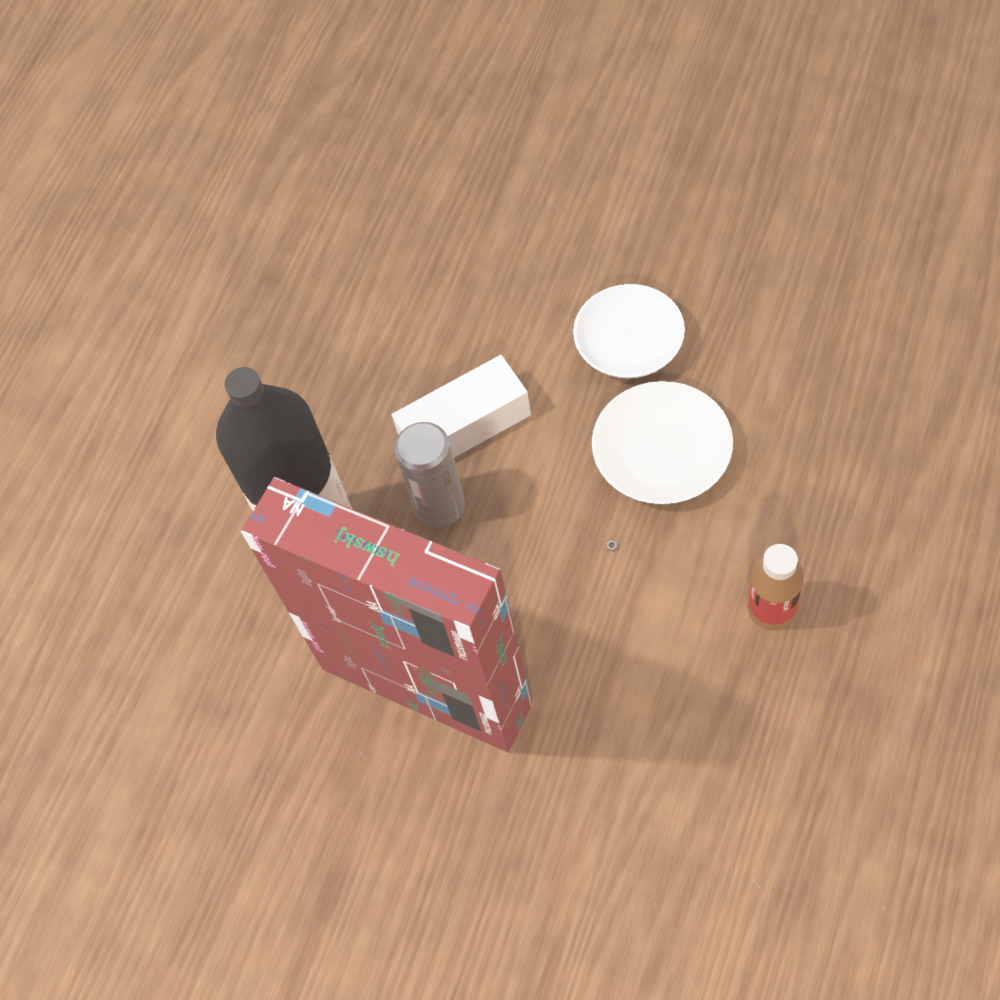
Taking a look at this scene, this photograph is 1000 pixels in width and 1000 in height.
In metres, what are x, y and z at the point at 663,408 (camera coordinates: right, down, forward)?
(0.171, -0.096, 1.516)

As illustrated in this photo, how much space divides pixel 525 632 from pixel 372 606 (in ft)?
0.974

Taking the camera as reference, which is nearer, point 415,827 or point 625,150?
point 415,827

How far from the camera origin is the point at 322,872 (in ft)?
4.389

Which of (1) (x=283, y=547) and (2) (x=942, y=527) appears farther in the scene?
(2) (x=942, y=527)

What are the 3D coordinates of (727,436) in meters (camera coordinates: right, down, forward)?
(0.232, -0.065, 1.477)

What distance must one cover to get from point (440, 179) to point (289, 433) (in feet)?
1.802

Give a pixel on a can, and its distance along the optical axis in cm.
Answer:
(430, 474), 138.1 cm

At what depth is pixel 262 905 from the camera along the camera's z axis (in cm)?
132.9

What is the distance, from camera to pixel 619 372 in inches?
60.60

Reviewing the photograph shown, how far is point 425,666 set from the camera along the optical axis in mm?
1243

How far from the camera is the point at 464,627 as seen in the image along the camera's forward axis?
109.8cm

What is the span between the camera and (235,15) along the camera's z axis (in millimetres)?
1849

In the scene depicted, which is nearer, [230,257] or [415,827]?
[415,827]

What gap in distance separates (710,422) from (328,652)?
0.459 metres

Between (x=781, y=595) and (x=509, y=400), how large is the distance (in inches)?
13.89

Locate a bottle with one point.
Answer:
(775, 588)

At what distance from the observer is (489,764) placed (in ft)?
4.491

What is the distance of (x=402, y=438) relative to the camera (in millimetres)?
1385
